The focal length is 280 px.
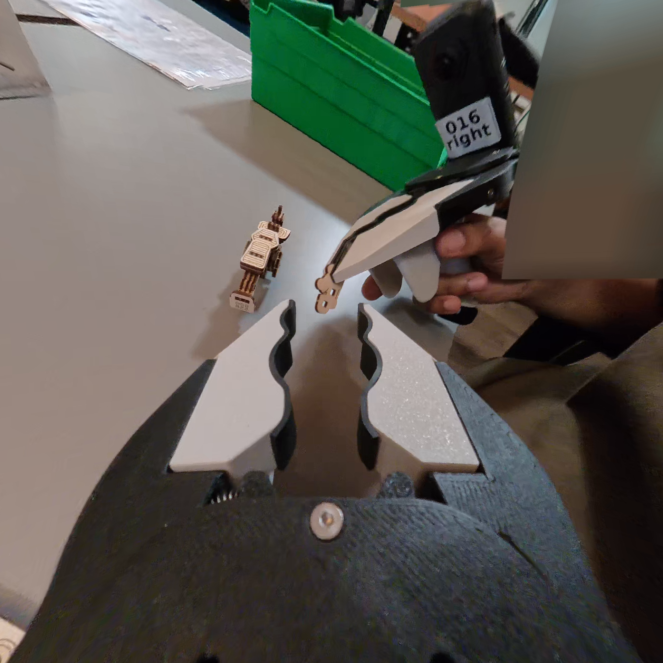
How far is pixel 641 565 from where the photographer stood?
0.341 feet

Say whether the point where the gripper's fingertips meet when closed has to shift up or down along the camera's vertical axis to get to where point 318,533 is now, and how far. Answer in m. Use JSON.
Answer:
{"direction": "down", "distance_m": 0.050}

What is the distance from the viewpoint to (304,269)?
247 millimetres

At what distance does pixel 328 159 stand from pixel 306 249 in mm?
197

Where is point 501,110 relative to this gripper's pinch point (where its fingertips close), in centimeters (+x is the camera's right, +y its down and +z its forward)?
(11.1, -13.0, 2.9)

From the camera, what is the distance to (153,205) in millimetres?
227

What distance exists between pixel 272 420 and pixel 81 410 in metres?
0.127

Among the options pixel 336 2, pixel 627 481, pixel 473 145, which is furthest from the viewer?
pixel 336 2

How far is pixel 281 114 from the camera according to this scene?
39.1cm

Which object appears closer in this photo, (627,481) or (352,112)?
(627,481)

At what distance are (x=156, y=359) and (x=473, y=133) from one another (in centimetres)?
25.9

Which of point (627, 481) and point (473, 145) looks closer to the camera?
point (627, 481)

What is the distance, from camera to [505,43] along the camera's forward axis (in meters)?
1.105

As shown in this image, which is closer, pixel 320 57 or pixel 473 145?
pixel 473 145

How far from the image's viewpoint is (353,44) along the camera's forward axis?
1.498 feet

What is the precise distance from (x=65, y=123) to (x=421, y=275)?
0.333m

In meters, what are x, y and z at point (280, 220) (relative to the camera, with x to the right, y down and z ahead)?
(-0.041, -0.088, 0.221)

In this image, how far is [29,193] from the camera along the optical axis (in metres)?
0.194

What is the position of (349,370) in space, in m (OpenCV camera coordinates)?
(0.013, 0.029, 0.205)

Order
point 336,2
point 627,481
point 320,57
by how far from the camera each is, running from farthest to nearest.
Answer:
1. point 336,2
2. point 320,57
3. point 627,481

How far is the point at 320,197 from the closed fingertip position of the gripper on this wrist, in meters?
0.219

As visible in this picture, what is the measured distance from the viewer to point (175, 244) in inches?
8.40

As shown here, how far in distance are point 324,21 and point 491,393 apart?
0.602 m

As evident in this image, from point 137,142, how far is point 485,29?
11.43 inches

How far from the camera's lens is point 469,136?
20.1cm

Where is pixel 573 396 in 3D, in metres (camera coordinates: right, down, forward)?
(0.177, 0.048, 0.204)

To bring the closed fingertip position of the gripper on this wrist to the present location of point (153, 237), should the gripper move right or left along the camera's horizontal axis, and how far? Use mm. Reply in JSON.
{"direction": "left", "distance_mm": 134}
